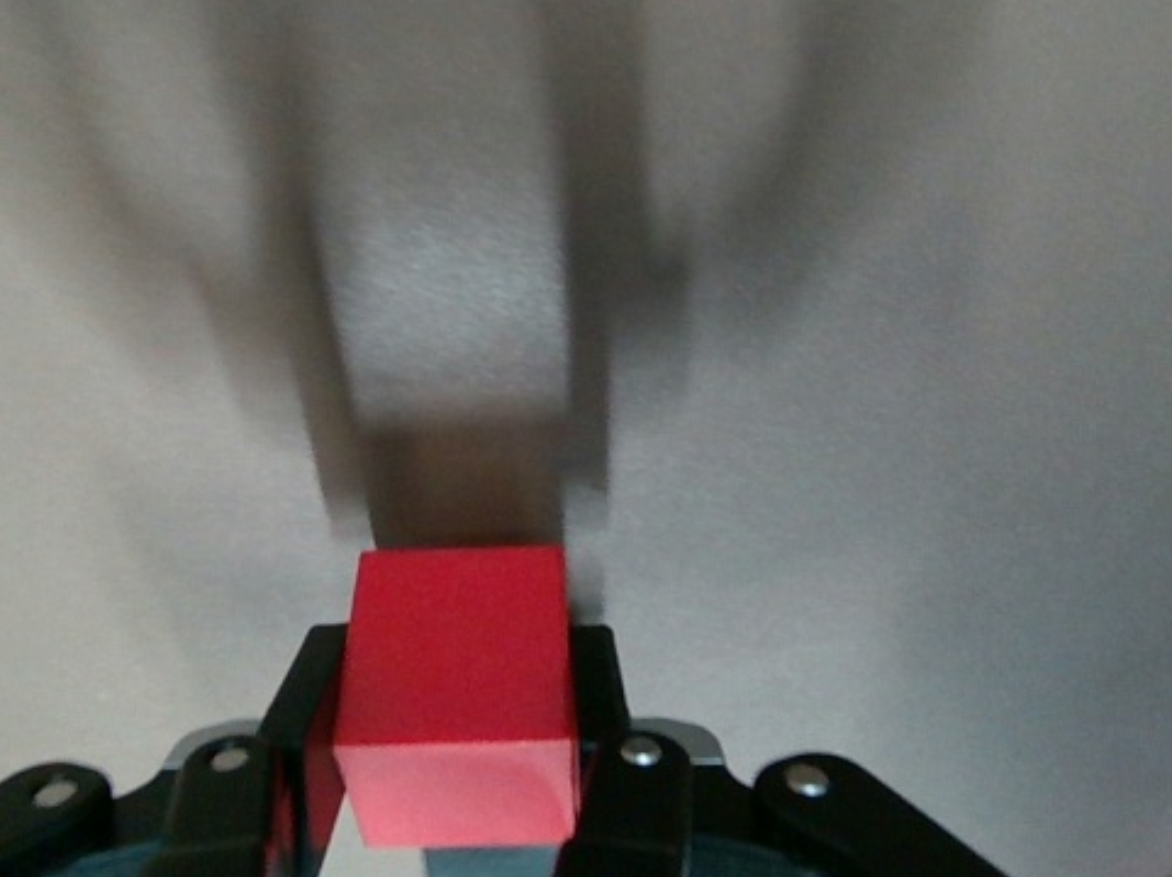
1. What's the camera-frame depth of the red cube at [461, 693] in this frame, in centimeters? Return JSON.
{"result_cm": 14.2}
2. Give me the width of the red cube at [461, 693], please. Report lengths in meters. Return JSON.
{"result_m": 0.035}
